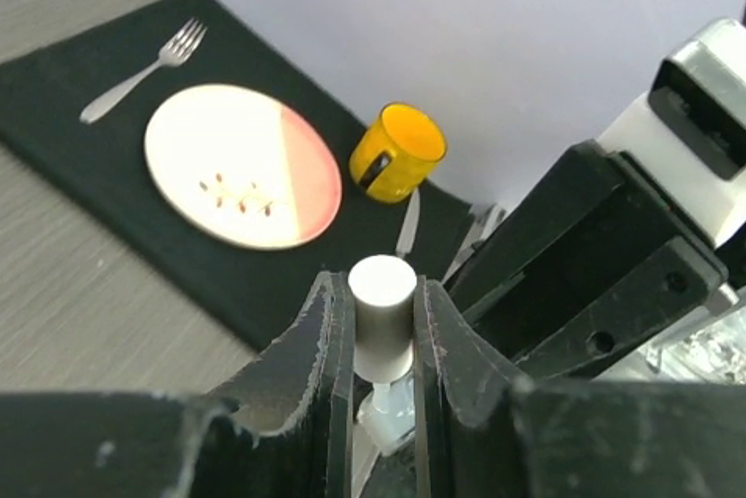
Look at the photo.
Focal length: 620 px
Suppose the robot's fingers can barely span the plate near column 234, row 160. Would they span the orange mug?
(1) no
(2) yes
2
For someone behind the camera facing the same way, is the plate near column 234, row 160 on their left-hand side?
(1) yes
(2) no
1
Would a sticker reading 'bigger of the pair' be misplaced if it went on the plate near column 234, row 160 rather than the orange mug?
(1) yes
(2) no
2
